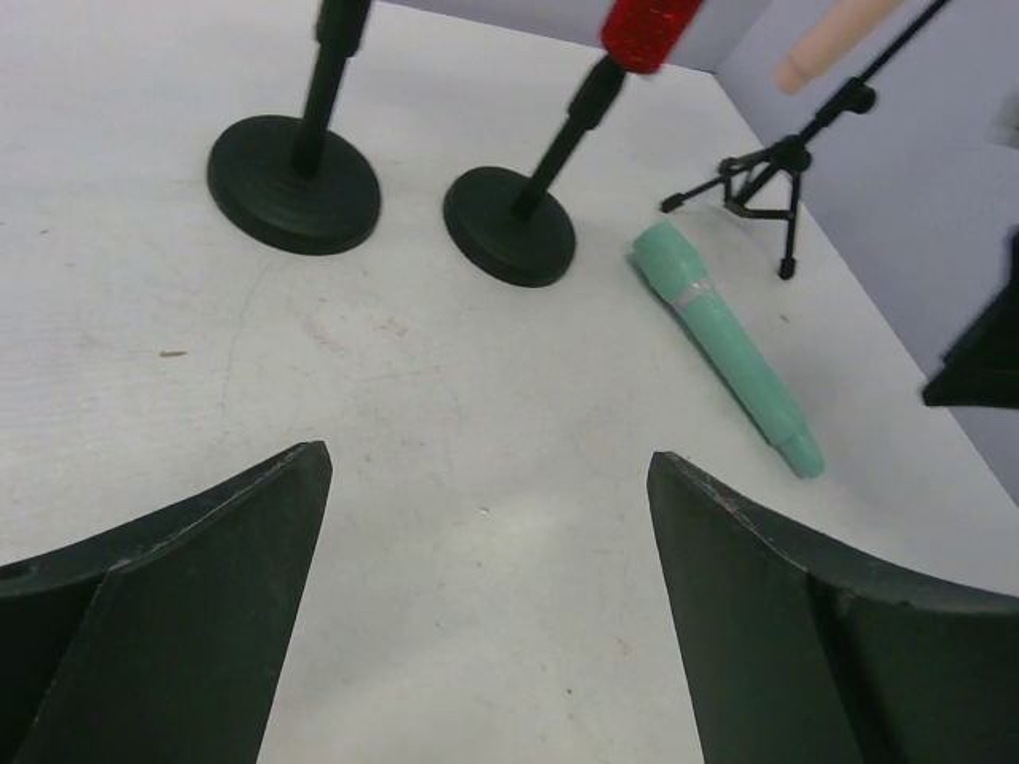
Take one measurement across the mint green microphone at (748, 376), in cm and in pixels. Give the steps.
Actual span: about 23.0 cm
Edges: (647, 231), (818, 475)
Apparent span = sqrt((818 - 647)^2 + (475 - 231)^2) = 298 px
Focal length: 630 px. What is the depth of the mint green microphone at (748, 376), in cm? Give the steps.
Distance from the camera = focal length * actual span / apparent span = 630 * 23.0 / 298 = 48.6 cm
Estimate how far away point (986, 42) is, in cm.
62.0
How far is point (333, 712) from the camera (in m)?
0.27
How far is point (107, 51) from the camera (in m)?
0.40
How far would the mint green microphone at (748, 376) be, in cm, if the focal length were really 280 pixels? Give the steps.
Distance from the camera = focal length * actual span / apparent span = 280 * 23.0 / 298 = 21.6 cm
